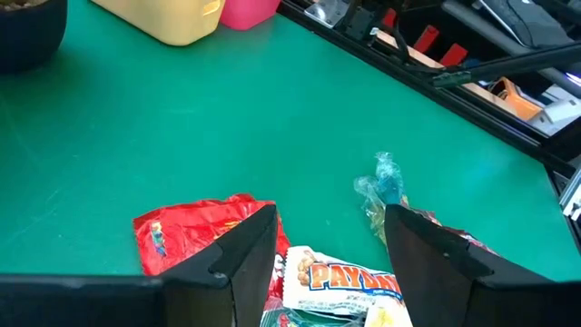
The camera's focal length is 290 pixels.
Q: Depth estimate for the red packet at pixel (204, 226), please. Reply in plain English.
A: Roughly 0.183 metres from the viewpoint.
Q: Looking at this photo, is the point at (449, 83) or the white Payday wrapper at pixel (340, 279) farther from where the picture was taken? Reply in plain English.
A: My answer is the point at (449, 83).
Q: Please compare the point at (433, 275) and the point at (413, 132) and say which is nearer to the camera. Reply in plain English.
A: It's the point at (433, 275).
Q: How much distance separates the camera from the point at (417, 79)? Reply in plain English.
A: 0.452 metres from the camera.
Q: The point at (355, 145) — depth? Reply in plain English.
A: It's about 0.315 metres away.
Q: Give the depth of the point at (566, 270) relative to the camera. Reply in plain English.
A: I'd say 0.310 metres.
Q: What's the depth to the point at (284, 301)? Reply in plain English.
A: It's 0.174 metres away.
